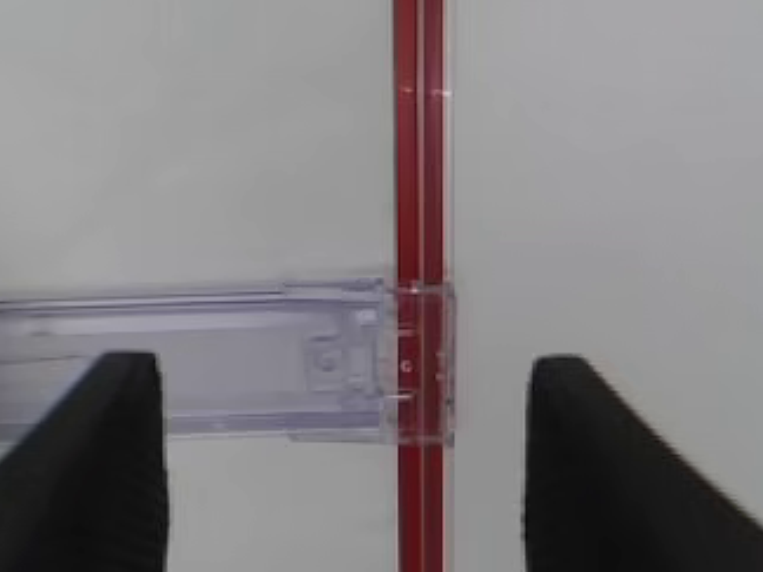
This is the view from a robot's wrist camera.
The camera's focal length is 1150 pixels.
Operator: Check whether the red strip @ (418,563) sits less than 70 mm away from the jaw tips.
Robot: Yes.
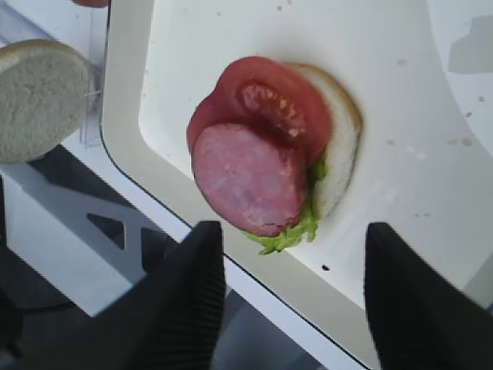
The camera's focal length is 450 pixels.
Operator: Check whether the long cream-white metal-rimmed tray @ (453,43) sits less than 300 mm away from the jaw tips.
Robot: Yes.
